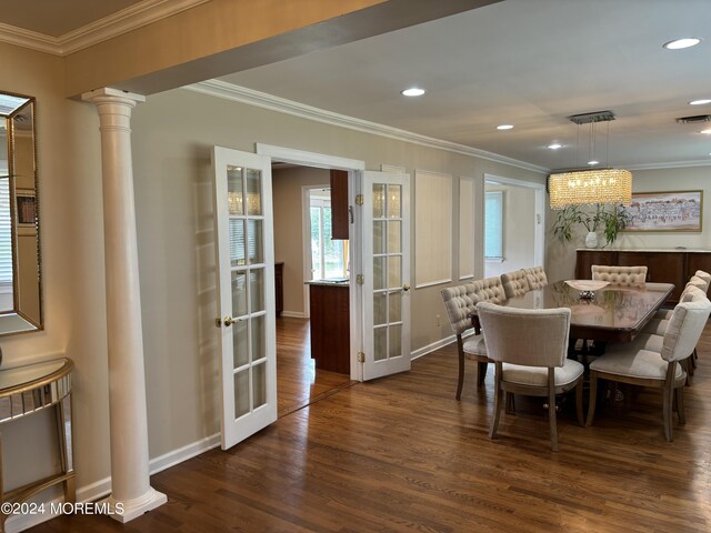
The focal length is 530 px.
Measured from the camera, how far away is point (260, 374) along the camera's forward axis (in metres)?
3.73

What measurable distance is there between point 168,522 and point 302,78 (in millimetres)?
2651

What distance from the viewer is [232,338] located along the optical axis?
3.44 metres

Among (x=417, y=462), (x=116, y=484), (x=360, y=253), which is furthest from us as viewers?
(x=360, y=253)

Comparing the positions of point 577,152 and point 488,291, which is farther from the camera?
point 577,152

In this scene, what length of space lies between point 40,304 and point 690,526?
11.0ft

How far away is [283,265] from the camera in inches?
344

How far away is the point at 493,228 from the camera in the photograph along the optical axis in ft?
30.8

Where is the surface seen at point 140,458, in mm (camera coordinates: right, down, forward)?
(-1116, 995, 2727)

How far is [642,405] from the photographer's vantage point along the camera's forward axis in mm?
4164

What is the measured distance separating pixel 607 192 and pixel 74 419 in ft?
15.4

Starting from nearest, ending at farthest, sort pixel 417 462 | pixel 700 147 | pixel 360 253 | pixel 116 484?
pixel 116 484 < pixel 417 462 < pixel 360 253 < pixel 700 147

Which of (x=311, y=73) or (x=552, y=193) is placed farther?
(x=552, y=193)

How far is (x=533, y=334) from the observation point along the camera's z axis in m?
3.28

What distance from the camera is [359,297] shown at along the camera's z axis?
4.85 m

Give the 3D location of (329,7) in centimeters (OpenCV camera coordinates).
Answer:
(-9, -85, 173)

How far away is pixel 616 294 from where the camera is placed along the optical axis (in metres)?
4.98

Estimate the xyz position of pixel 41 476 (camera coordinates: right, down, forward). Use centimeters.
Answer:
(-158, 106, 264)

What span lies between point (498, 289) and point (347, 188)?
1.75m

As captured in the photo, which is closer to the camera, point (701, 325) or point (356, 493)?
point (356, 493)

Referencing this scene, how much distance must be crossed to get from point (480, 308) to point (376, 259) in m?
1.61

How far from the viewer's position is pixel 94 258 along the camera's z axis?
281cm

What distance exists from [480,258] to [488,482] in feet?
14.1
